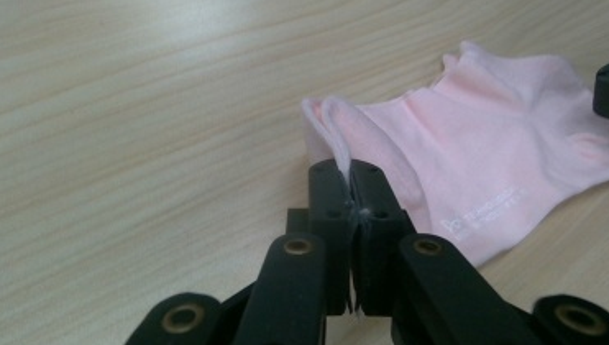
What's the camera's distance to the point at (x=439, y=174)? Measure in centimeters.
16.0

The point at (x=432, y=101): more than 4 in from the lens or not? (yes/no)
yes

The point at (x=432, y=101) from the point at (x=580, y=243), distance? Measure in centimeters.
9.2

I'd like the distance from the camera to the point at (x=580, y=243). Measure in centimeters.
15.7

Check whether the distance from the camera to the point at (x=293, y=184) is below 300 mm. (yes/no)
yes

